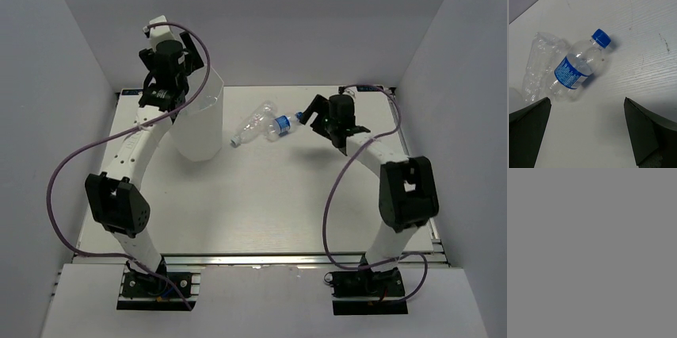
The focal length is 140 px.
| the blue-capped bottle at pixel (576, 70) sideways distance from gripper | left by 0.023 m |
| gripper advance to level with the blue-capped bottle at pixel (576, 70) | 0.087 m |
